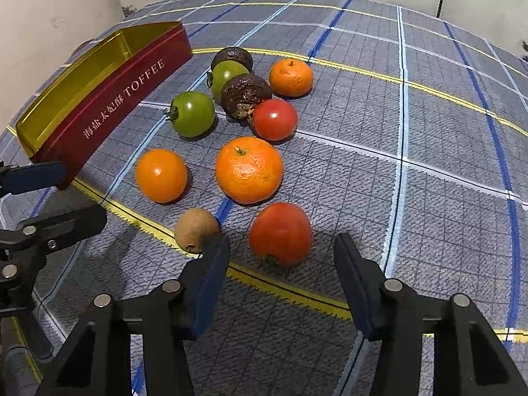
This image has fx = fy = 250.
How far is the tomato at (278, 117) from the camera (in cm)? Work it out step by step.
Physical span ≈ 3.1 cm
Opposite edges: (254, 128), (295, 110)
Apparent span = √((295 - 254)² + (128 - 110)²) = 45 px
Distance from the camera = focal length × physical span / apparent span = 250 × 3.1 / 45 = 17.2 cm
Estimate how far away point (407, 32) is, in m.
0.300
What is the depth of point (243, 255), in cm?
13.3
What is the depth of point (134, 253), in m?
0.134
